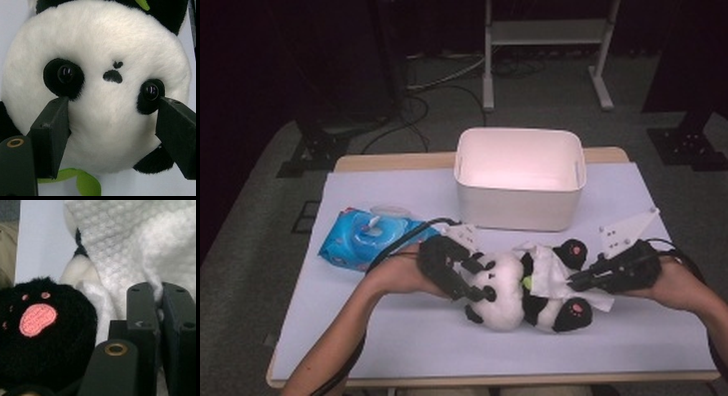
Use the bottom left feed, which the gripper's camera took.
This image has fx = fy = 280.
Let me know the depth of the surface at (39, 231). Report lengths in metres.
In this image, the depth of the surface at (39, 231) is roughly 0.279 m.

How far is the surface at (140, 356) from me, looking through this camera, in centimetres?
In this image, the depth of the surface at (140, 356) is roughly 7.8 cm.

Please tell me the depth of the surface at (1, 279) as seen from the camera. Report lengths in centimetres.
From the lens, the surface at (1, 279) is about 38.3 cm away.

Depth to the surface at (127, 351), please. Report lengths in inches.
The distance between the lens and the surface at (127, 351) is 2.7 in.

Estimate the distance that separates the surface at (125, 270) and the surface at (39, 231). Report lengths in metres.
As the crow flies, the surface at (125, 270) to the surface at (39, 231) is 0.182 m.

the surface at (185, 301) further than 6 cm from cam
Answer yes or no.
yes

